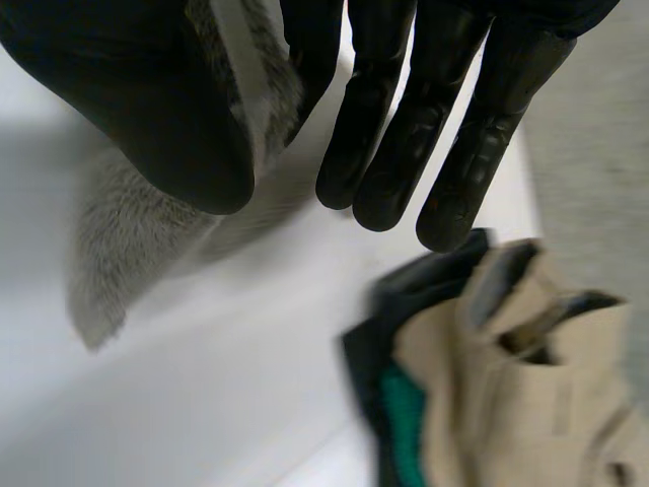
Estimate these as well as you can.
From the camera's viewpoint, the closer of the surface at (395, 465) and the surface at (38, 241) is the surface at (38, 241).
The estimated depth of the surface at (284, 325) from the camera is 27.0 cm.
In this image, the depth of the surface at (481, 415) is roughly 20.9 cm.
The straight-line distance between the surface at (284, 325) and the surface at (325, 261) is 5.8 cm.
Seen from the camera, the surface at (615, 325) lies at a depth of 26.9 cm.
The z-distance from the camera to the surface at (325, 261) is 29.9 cm.
In the real scene, the surface at (499, 400) and the surface at (481, 415) are separated by 1.5 cm, point to point.
The distance from the camera to the surface at (499, 400) is 20.2 cm.
